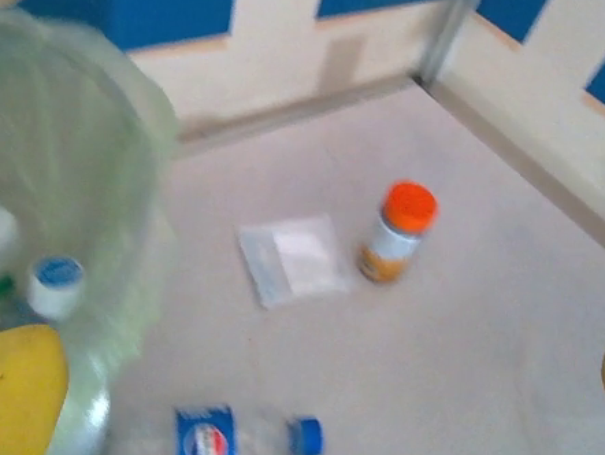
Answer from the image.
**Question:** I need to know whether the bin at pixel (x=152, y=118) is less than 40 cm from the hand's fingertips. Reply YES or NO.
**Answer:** YES

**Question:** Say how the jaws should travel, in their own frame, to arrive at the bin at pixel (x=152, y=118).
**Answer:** 8.6 cm left / 2.7 cm down / 17.3 cm forward

